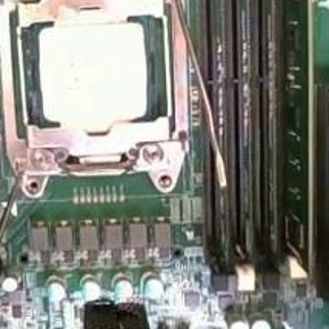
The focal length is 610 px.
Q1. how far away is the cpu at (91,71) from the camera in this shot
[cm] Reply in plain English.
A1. It's 24.1cm away.

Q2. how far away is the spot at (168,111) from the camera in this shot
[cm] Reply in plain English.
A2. It's 25.0cm away.

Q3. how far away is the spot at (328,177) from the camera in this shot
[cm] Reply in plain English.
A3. It's 26.1cm away.

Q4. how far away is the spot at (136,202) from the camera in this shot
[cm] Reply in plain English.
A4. It's 26.1cm away.

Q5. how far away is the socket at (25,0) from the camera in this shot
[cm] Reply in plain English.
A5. It's 23.5cm away.

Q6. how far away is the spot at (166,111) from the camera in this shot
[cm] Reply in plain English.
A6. It's 25.0cm away.

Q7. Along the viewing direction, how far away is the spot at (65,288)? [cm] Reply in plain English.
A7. It's 26.3cm away.

